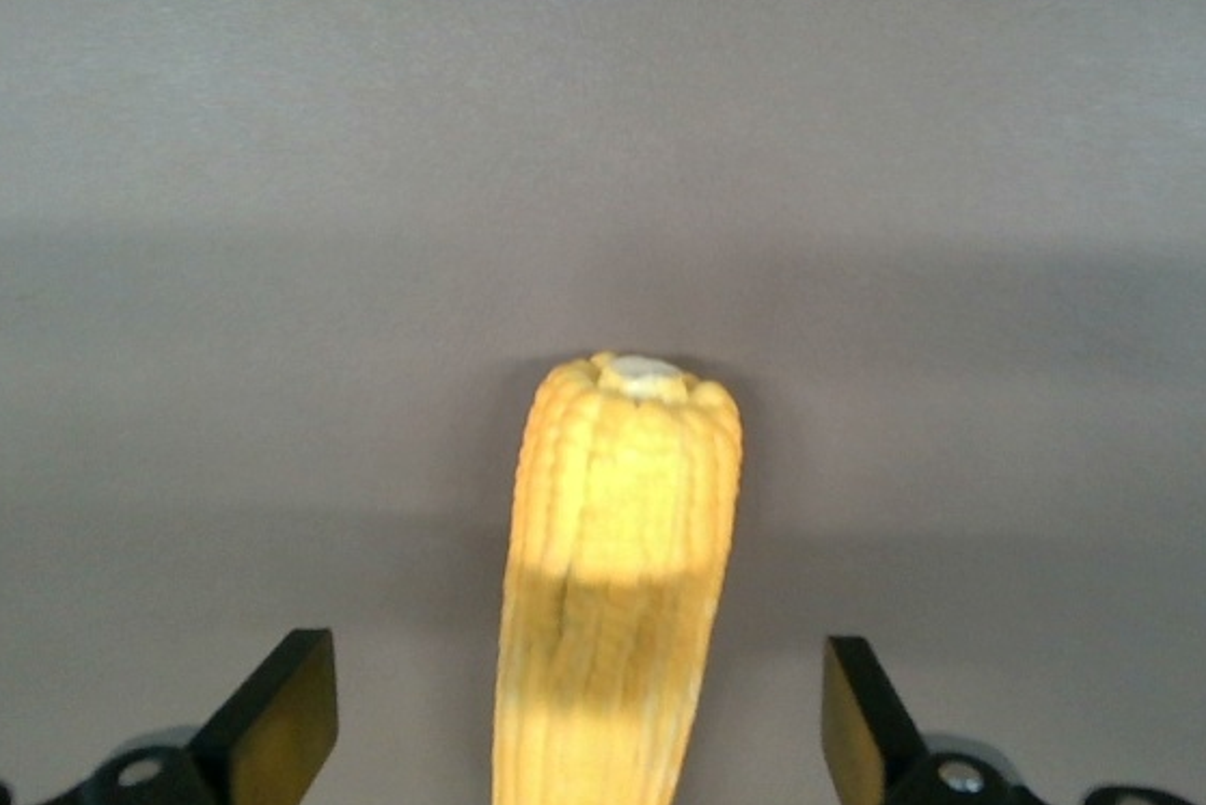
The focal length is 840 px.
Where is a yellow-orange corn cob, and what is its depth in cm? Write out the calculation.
Location: (628, 465)
Edges: (506, 603), (710, 626)
Size in pixels = sqrt((710 - 506)^2 + (626 - 603)^2) = 205 px
Actual size ≈ 4.6 cm
Depth = focal length * actual size / size in pixels = 840 * 4.6 / 205 = 18.8 cm
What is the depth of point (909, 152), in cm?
19.7
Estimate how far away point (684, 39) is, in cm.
19.4
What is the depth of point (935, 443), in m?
0.213
